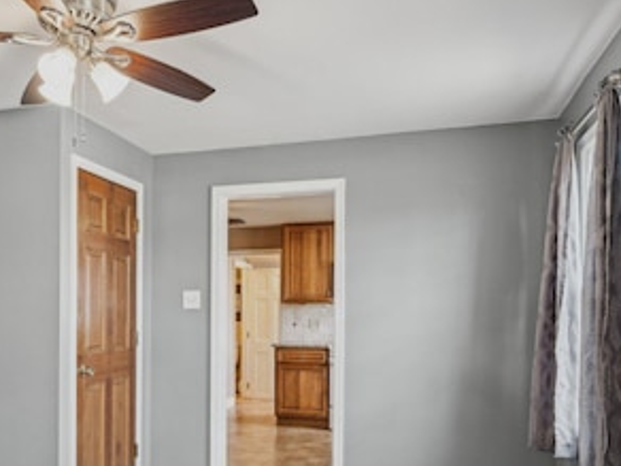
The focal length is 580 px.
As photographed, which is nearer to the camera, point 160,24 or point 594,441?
point 160,24

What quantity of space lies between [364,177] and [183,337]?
164 centimetres

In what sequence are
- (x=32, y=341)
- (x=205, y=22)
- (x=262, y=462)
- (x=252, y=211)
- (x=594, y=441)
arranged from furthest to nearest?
(x=252, y=211)
(x=262, y=462)
(x=32, y=341)
(x=594, y=441)
(x=205, y=22)

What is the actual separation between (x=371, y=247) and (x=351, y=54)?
146 cm

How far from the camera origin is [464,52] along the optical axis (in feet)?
9.14

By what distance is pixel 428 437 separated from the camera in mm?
3657

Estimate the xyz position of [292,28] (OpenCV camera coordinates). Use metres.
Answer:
(-0.09, -0.79, 2.44)

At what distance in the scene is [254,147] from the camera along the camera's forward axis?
13.5 feet

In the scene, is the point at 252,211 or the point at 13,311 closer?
the point at 13,311

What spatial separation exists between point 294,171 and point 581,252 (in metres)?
1.86

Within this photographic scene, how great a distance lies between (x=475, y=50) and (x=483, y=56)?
0.31 feet

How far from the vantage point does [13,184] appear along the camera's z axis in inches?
122

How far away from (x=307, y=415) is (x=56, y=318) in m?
4.03

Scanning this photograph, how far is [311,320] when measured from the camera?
6746 mm

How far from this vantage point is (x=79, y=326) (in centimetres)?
316

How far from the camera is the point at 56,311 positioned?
2.96 meters

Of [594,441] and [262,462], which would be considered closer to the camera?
[594,441]

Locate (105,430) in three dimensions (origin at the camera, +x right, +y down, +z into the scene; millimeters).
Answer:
(-1283, 1234, 3371)

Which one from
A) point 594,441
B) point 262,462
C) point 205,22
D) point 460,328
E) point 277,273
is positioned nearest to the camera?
point 205,22

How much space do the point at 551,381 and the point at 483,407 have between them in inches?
27.2

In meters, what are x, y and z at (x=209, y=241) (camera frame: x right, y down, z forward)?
(-0.73, 0.07, 4.07)

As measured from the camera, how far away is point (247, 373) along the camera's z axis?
8519 millimetres

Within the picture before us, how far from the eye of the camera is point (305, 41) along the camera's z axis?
8.40 feet
